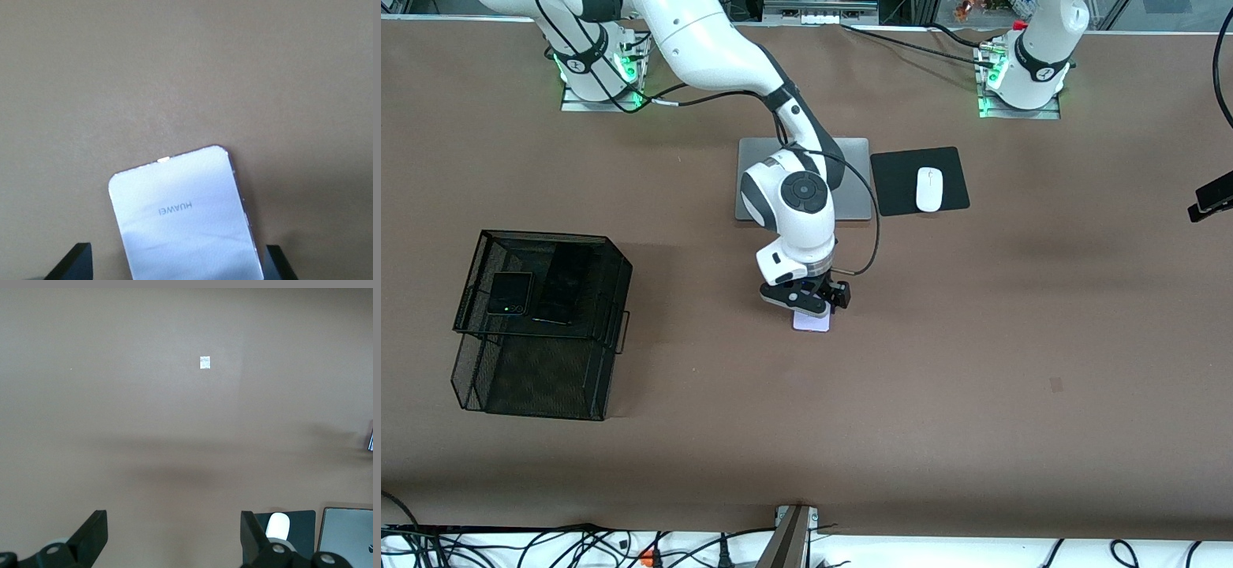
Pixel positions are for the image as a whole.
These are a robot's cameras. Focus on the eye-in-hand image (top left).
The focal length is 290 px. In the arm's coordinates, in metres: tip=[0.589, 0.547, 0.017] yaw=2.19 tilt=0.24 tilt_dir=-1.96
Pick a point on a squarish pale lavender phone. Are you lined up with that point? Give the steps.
Squarish pale lavender phone: at (184, 228)
Where the gripper would land: (183, 249)
Gap right in the image ≈ 0.001 m
Gap up in the image ≈ 0.013 m
Image right, in the arm's axes = (cos(yaw), sin(yaw)) = (cos(2.19), sin(2.19)) = (-0.580, 0.814)
Image up, in the arm's axes = (-sin(yaw), cos(yaw)) = (-0.814, -0.580)
Move = gap right × image right + gap up × image up = 0.001 × (-0.580, 0.814) + 0.013 × (-0.814, -0.580) = (-0.011, -0.007) m
Target = tip + move = (0.589, 0.547) + (-0.011, -0.007) = (0.578, 0.540) m
Distance to move = √((-0.011)² + (-0.007)²) = 0.013 m
Lined up (within 0.02 m)? 0.013 < 0.02, so yes
